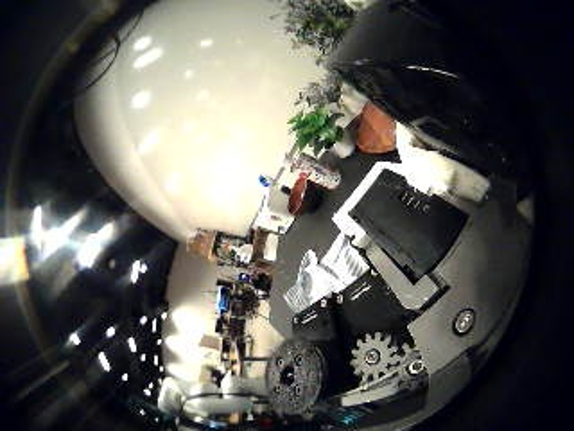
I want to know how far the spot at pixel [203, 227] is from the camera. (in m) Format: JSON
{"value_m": 2.31}

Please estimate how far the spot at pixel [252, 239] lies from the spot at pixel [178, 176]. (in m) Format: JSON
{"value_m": 1.13}

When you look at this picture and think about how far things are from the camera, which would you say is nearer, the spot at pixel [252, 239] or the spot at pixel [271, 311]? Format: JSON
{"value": "spot at pixel [271, 311]"}

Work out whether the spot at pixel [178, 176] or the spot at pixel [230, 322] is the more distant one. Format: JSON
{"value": "spot at pixel [230, 322]"}

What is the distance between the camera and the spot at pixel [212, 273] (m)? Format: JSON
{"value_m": 4.92}

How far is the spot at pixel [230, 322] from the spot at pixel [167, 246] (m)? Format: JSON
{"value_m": 3.81}

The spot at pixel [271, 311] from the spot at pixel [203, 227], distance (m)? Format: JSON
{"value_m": 2.20}

